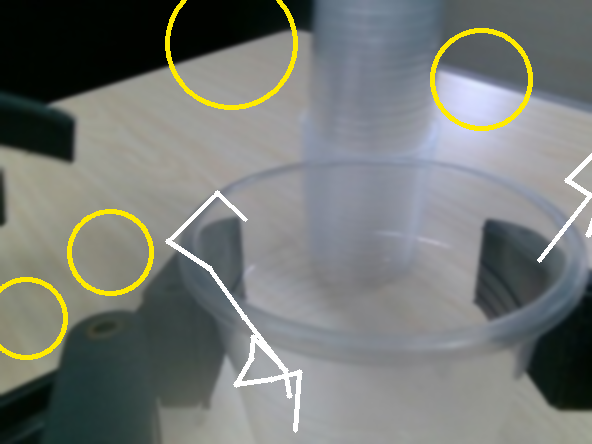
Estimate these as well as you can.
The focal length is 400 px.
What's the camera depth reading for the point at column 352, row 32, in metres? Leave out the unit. 0.157
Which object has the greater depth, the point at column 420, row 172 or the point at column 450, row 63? point at column 450, row 63
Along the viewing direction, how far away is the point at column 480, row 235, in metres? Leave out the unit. 0.106
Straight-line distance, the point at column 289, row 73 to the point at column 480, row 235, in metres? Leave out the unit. 0.442
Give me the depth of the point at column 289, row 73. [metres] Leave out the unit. 0.501
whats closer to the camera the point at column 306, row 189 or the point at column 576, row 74 point at column 306, row 189
